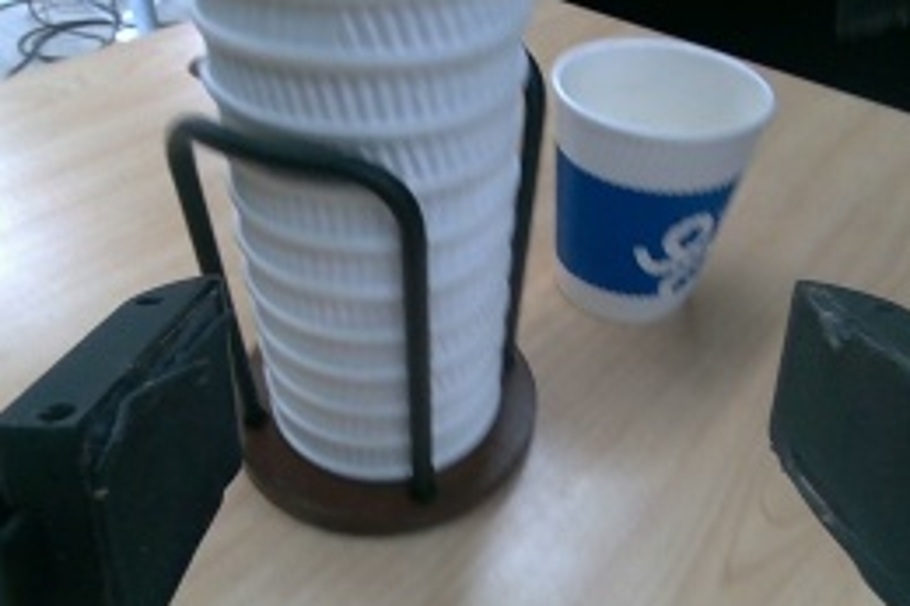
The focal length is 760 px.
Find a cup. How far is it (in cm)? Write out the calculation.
Location: (666, 103)
Edges: (661, 40), (661, 317)
Size in pixels = 317 - 40 = 277 px
Physical size ≈ 10.9 cm
Distance = focal length · physical size / size in pixels = 760 · 10.9 / 277 = 29.9 cm
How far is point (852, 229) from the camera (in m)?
0.37
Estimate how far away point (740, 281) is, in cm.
33.7
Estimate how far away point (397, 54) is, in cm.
14.9
